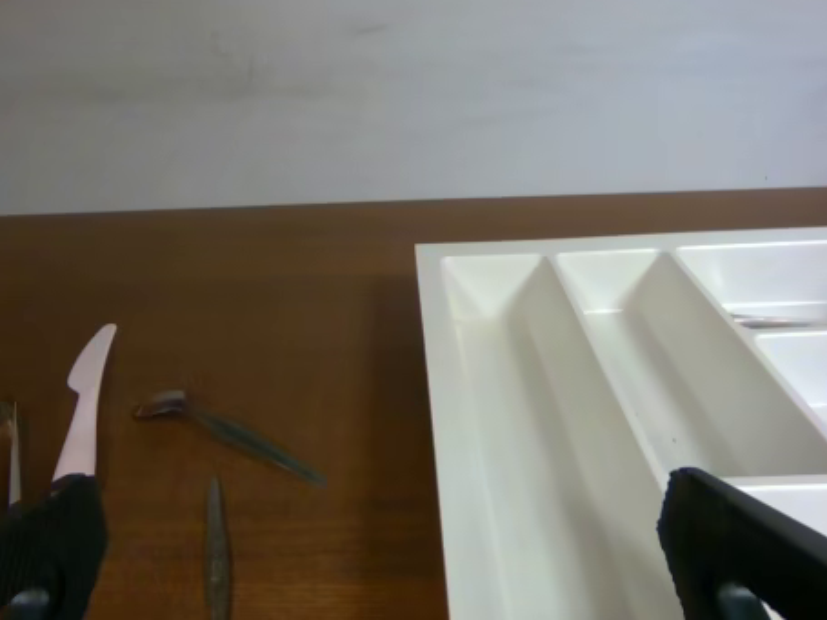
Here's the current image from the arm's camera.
<question>what side of the gripper is the shiny metal utensil at (169, 402) on, horizontally speaking, in this image?</question>
<answer>left</answer>
<question>Hey, are your fingertips off to the left of the knife at (77, 459)?</question>
<answer>no</answer>
<question>Say the robot moves its gripper 8.5 centimetres forward in the direction it's pointing. Would the fingertips end up short of where they'd be level with the knife at (77, 459)?</question>
<answer>yes</answer>
